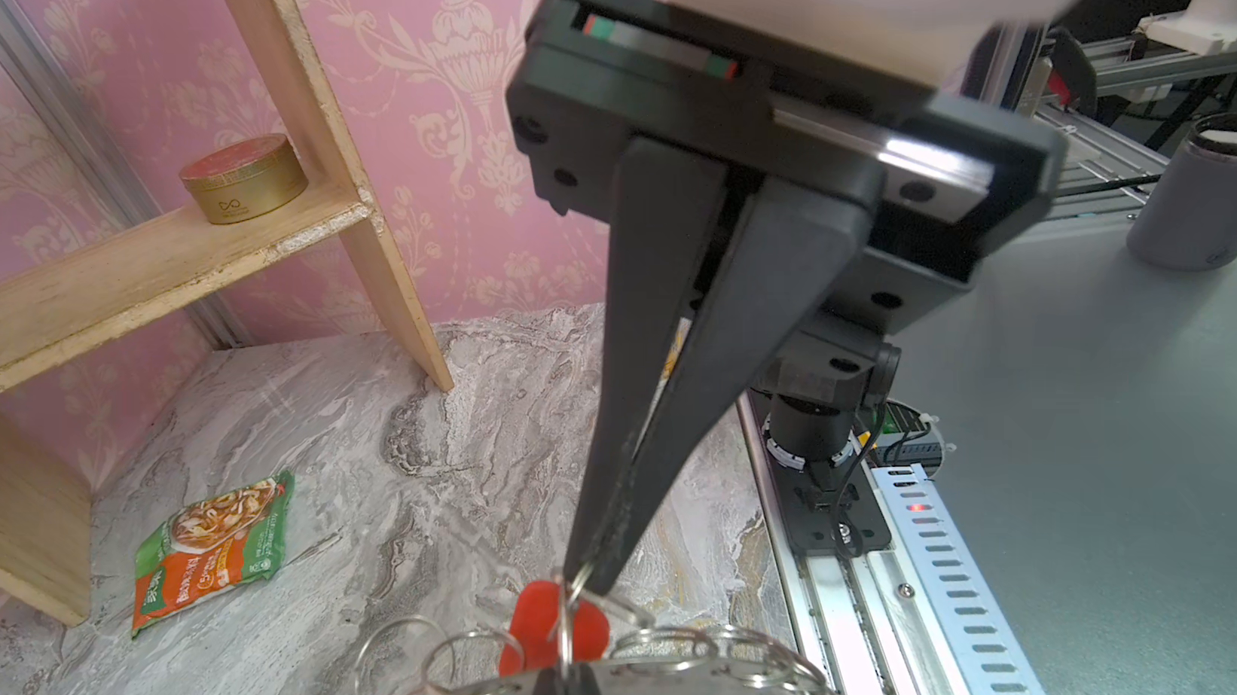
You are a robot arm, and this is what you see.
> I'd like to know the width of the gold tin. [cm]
9.2 centimeters
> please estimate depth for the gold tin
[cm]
44.7 centimeters
